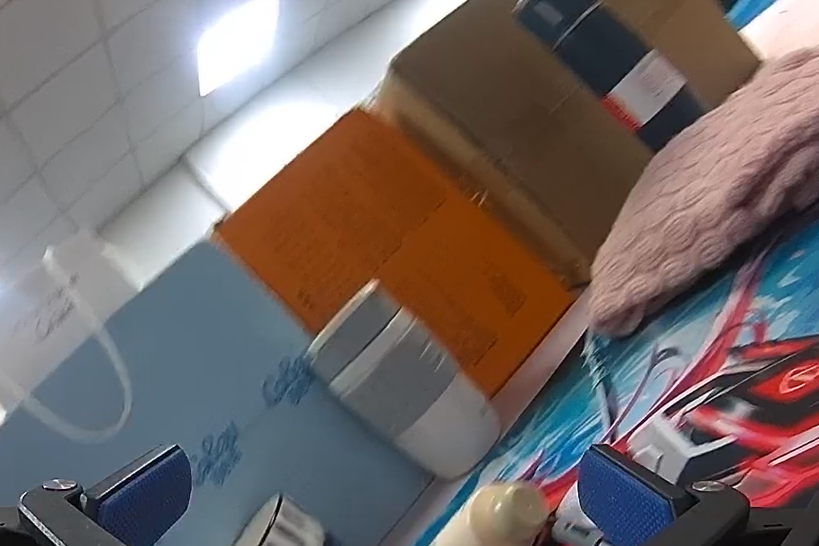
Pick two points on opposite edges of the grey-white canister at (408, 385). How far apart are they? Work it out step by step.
True span ≈ 7.7 cm
Endpoints: (369, 429), (444, 347)
Apparent span = √((444 - 369)² + (429 - 347)²) = 111 px
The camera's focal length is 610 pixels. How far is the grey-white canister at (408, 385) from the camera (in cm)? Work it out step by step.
Depth = focal length · true span / apparent span = 610 · 7.7 / 111 = 42.3 cm
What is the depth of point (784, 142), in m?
0.24
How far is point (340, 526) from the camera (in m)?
0.43
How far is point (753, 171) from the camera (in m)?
0.26
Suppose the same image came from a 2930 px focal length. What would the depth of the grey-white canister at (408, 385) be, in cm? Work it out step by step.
Depth = focal length · true span / apparent span = 2930 · 7.7 / 111 = 203.3 cm
